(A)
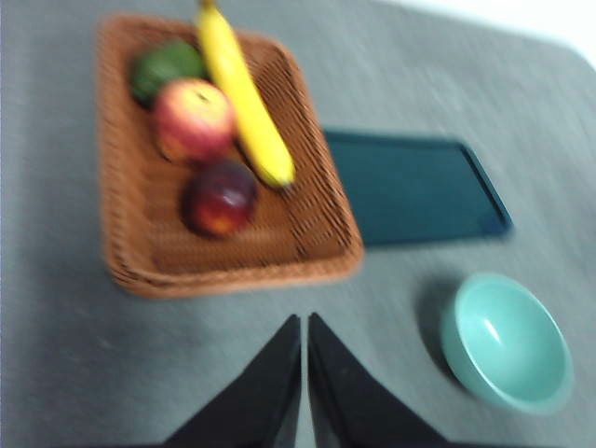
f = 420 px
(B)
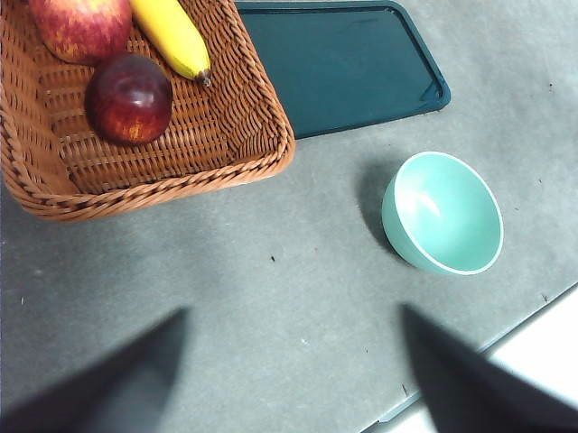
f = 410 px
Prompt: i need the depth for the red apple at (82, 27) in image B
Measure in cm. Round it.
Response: 29 centimeters

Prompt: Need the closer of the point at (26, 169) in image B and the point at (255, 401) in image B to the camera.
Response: the point at (26, 169) in image B

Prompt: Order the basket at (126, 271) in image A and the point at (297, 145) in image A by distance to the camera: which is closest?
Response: the basket at (126, 271) in image A

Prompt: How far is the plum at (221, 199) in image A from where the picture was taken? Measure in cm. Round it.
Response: 33 centimeters

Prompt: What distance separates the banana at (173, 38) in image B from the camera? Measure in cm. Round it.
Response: 34 centimeters

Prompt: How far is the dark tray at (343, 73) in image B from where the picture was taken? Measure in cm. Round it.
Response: 46 centimeters

